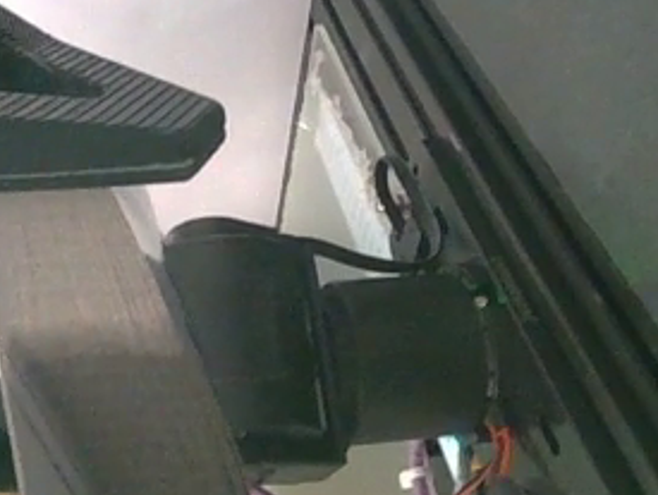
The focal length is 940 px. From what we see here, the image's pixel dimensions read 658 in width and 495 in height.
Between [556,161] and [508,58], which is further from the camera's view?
[508,58]

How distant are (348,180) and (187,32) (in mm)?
150

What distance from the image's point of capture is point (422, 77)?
0.429 meters

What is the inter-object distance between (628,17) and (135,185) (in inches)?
8.57

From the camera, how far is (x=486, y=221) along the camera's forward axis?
370 mm

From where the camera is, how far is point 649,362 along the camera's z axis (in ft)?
0.945

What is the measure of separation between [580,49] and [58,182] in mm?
242

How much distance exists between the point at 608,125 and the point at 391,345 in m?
0.105

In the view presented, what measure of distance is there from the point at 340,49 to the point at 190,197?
0.651ft

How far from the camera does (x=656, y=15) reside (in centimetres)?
27.3

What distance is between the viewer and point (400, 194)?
440mm

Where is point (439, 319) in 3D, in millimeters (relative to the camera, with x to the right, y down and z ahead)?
(39, 26, 345)

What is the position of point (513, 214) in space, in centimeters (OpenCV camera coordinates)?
(6.8, -1.3, 35.1)

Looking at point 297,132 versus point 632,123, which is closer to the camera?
point 632,123

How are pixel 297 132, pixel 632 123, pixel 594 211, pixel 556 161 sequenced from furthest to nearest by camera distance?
pixel 297 132, pixel 556 161, pixel 594 211, pixel 632 123

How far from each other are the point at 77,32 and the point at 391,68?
8.64 inches

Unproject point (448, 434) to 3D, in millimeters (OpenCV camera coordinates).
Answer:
(44, 69, 358)

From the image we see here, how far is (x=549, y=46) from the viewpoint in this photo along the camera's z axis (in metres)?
0.332

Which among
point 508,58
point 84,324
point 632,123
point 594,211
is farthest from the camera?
point 508,58

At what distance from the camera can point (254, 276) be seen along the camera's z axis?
0.320 metres

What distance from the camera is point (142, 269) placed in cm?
9.3

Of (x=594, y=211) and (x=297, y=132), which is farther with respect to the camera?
(x=297, y=132)

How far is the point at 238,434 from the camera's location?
0.304 meters
